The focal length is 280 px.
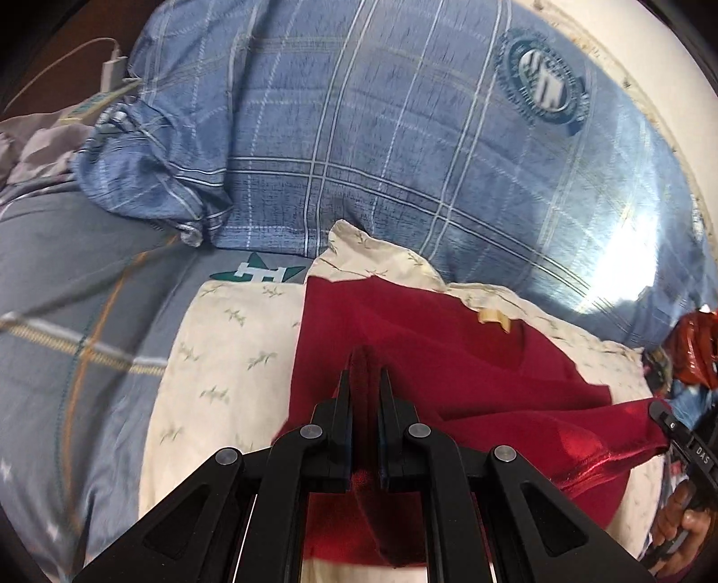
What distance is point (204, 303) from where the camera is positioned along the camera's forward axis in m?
0.264

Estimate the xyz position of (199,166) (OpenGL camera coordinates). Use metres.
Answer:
(-0.190, 0.164, -0.266)

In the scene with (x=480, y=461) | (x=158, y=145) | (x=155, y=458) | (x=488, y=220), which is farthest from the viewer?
(x=488, y=220)

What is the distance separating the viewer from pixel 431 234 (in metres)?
0.345

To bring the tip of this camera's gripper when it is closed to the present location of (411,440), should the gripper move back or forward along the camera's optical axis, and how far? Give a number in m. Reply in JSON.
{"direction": "back", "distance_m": 0.057}

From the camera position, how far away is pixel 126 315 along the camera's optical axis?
21.1 centimetres

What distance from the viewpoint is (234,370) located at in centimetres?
22.1

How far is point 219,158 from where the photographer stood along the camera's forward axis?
0.268 metres

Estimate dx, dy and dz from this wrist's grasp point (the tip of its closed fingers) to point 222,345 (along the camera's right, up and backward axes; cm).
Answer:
(-12.5, -0.4, -10.5)

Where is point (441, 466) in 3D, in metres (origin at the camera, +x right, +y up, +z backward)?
(0.022, -0.042, -0.062)

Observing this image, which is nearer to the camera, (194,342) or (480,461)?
(480,461)

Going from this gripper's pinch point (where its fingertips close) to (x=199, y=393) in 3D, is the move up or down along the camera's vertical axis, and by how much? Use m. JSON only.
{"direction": "down", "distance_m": 0.041}

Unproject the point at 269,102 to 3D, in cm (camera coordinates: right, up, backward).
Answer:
(-10.7, 24.4, -26.3)

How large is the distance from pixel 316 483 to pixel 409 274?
0.304 metres

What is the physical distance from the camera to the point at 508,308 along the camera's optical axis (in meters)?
0.354

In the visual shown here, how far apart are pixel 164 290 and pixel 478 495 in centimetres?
33.5

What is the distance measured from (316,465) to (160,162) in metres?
0.350

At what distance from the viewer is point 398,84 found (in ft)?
0.837

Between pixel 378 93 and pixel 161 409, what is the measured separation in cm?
39.7

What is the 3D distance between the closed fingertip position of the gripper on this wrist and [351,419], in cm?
4.3

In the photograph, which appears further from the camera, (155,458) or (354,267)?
(354,267)

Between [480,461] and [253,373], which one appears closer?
[480,461]

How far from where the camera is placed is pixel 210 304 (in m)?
0.265

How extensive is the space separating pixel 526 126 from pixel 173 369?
497 millimetres

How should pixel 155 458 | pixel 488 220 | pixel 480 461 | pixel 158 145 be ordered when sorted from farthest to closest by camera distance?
pixel 488 220, pixel 158 145, pixel 155 458, pixel 480 461

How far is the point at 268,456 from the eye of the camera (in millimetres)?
67

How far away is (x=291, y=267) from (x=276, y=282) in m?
0.038
